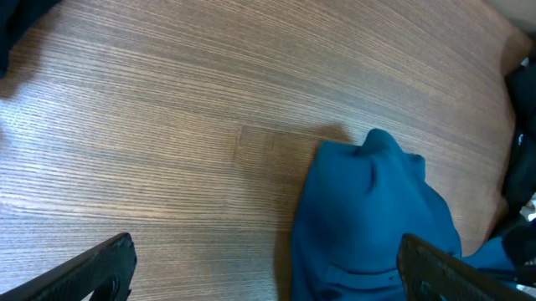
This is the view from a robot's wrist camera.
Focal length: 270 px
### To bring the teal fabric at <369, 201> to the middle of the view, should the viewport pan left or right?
right

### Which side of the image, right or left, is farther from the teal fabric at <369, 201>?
left

